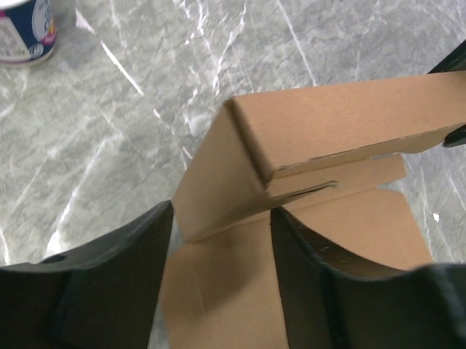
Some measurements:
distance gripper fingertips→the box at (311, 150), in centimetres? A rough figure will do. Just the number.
8
